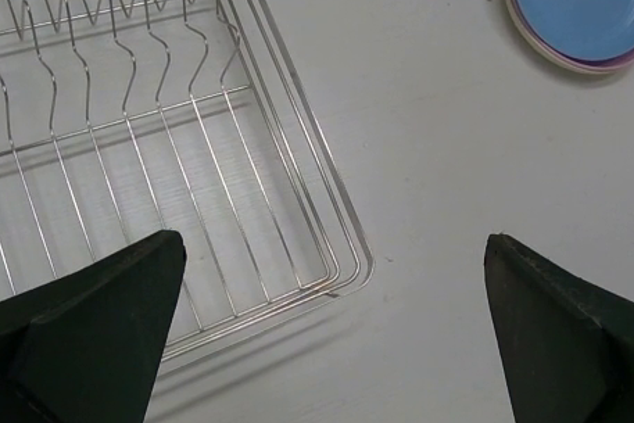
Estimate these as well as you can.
What direction, left or right, puts the gripper in line with the dish rack at pixel (x=113, y=96)? Return JSON. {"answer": "left"}
Tell me whether the jaws would still fall short of the dish rack at pixel (x=113, y=96) once pushed 560 mm along their axis. Return JSON. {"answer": false}
